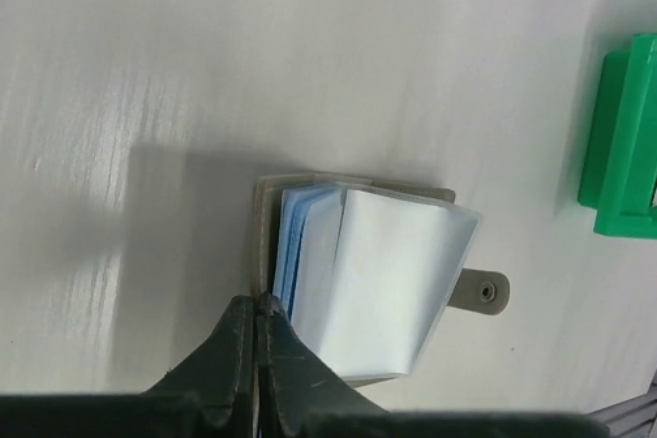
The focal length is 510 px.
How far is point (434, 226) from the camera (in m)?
0.211
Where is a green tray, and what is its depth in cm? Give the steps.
Position in the image: (626, 150)
Edges: (621, 50), (621, 235)
Span in the image = 235 - 50 = 185 px
True span: about 11.4 cm
Depth = focal length * true span / span in the image = 510 * 11.4 / 185 = 31.4 cm
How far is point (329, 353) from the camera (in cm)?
19.8
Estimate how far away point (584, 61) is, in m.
0.307
